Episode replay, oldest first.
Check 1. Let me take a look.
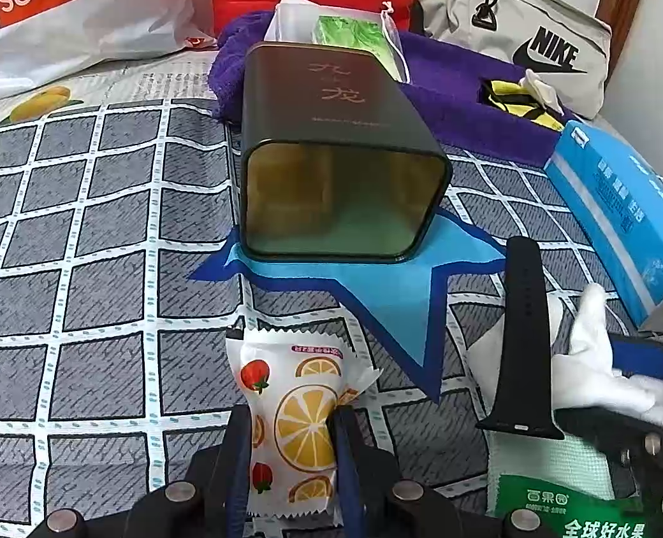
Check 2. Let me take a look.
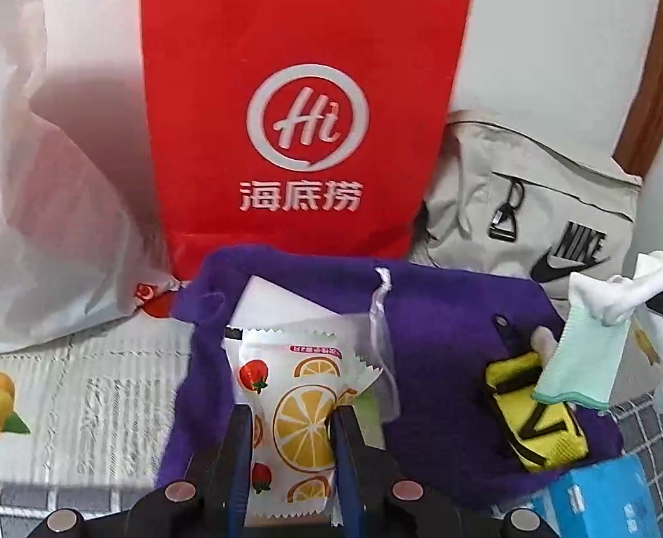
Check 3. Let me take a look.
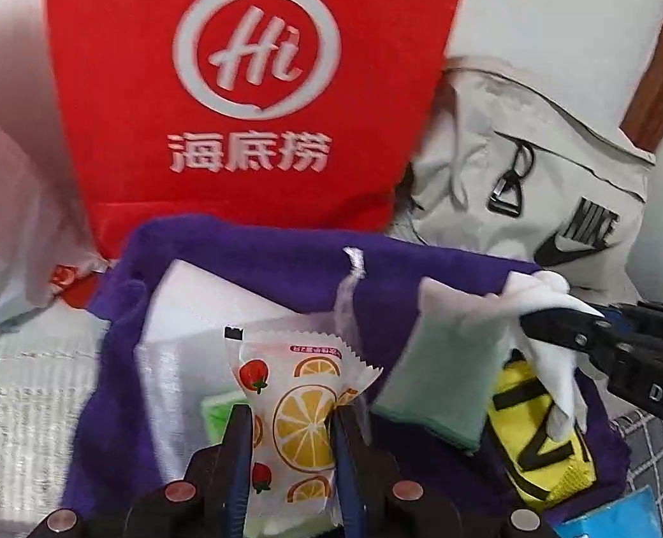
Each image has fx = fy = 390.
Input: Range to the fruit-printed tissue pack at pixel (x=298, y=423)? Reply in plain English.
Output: The fruit-printed tissue pack at pixel (x=298, y=423) is at a depth of 0.11 m.
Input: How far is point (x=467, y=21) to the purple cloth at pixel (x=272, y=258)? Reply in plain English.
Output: Point (x=467, y=21) and the purple cloth at pixel (x=272, y=258) sit about 0.31 m from each other.
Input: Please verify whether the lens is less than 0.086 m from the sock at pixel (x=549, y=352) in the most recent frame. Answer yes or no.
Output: no
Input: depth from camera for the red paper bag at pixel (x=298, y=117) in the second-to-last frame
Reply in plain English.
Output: The camera sees the red paper bag at pixel (x=298, y=117) in the second-to-last frame at a depth of 0.26 m.
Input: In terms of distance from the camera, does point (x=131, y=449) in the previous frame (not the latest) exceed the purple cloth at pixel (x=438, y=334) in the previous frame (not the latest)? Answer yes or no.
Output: no
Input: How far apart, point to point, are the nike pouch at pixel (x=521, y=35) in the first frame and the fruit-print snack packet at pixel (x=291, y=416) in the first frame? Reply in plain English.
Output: A straight line from the nike pouch at pixel (x=521, y=35) in the first frame to the fruit-print snack packet at pixel (x=291, y=416) in the first frame would be 0.52 m long.
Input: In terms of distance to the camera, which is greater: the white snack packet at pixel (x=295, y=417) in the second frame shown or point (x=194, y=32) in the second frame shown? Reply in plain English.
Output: As for the white snack packet at pixel (x=295, y=417) in the second frame shown and point (x=194, y=32) in the second frame shown, the farther away is point (x=194, y=32) in the second frame shown.
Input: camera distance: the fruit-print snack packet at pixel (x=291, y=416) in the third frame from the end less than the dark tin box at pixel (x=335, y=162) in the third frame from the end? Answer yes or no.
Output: yes
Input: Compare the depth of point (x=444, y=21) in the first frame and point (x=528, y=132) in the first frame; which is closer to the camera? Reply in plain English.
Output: Out of point (x=444, y=21) in the first frame and point (x=528, y=132) in the first frame, closest to the camera is point (x=528, y=132) in the first frame.
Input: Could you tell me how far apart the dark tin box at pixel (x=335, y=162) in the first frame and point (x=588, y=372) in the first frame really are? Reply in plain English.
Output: The straight-line distance between the dark tin box at pixel (x=335, y=162) in the first frame and point (x=588, y=372) in the first frame is 0.13 m.
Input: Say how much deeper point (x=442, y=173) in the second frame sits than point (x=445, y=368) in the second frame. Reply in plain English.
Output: The extra depth of point (x=442, y=173) in the second frame over point (x=445, y=368) in the second frame is 0.07 m.
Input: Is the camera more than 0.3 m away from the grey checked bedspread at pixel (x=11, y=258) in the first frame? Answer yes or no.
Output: no
